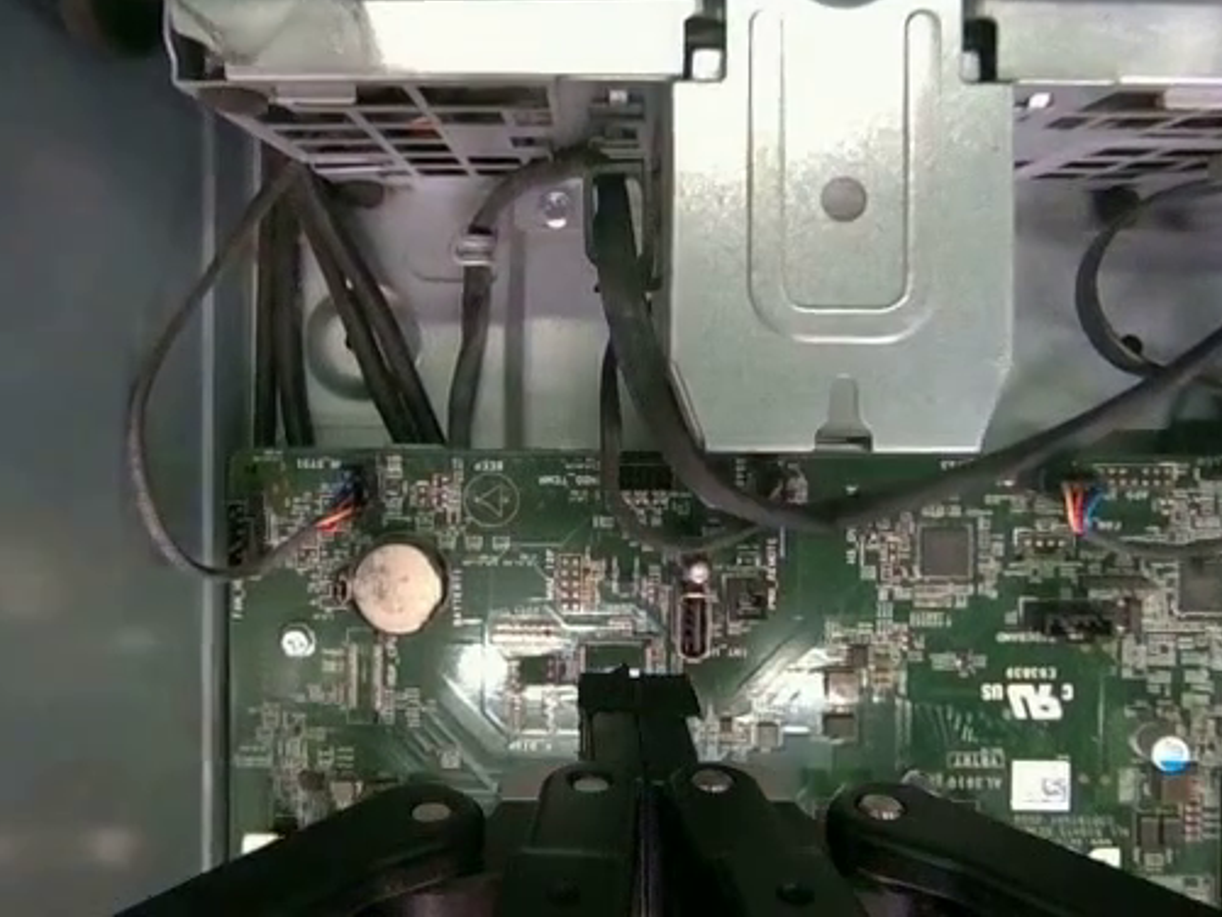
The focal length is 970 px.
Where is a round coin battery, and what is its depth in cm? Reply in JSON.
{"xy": [393, 584], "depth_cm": 21.7}
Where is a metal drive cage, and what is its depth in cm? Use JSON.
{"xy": [840, 115], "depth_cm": 13.8}
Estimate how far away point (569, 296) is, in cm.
23.6
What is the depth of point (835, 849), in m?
0.109
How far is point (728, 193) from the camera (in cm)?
13.8
